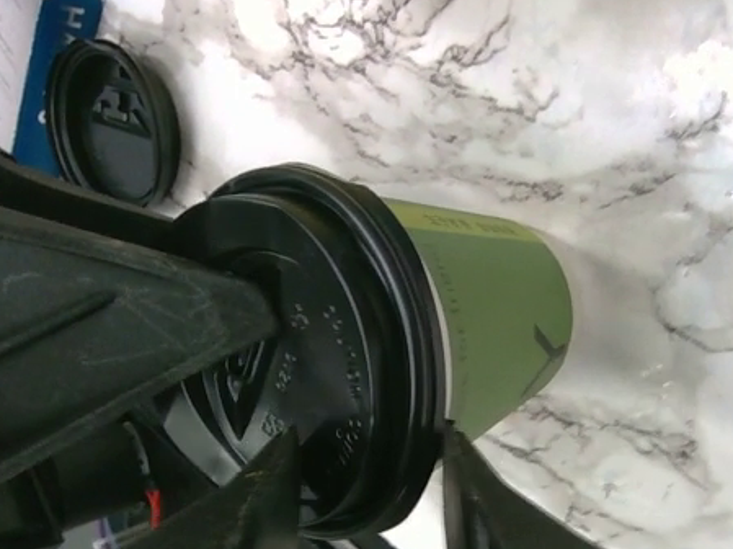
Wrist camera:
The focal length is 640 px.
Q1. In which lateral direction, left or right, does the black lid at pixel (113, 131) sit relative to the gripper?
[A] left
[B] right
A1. [A] left

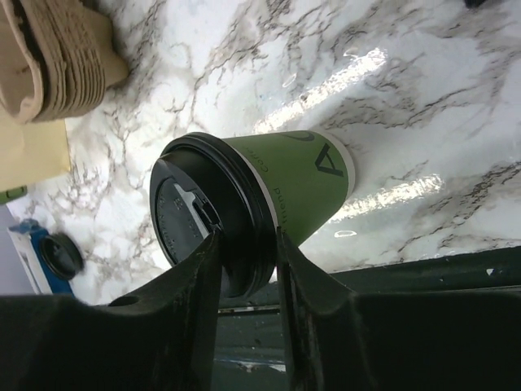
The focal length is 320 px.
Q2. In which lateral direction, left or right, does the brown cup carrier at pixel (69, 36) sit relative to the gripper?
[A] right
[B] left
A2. [B] left

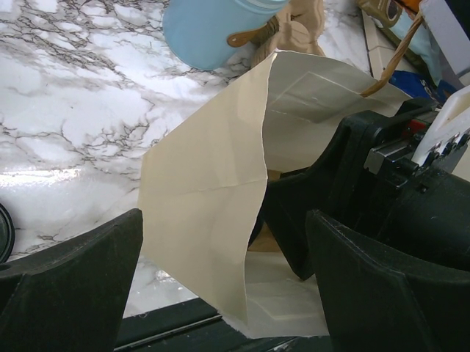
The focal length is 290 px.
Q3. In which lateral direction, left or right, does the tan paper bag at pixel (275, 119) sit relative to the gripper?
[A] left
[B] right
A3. [B] right

